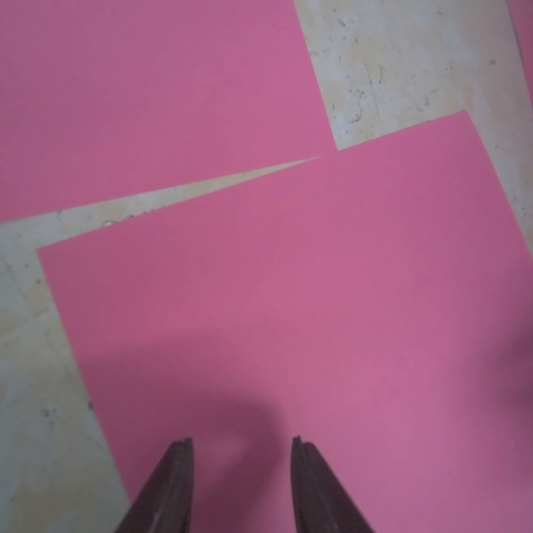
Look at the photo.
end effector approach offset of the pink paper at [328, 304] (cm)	3.1
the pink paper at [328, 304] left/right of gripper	right
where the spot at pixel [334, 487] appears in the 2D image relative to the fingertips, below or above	below
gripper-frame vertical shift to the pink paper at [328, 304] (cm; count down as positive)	-3.0
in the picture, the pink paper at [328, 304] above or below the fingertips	above
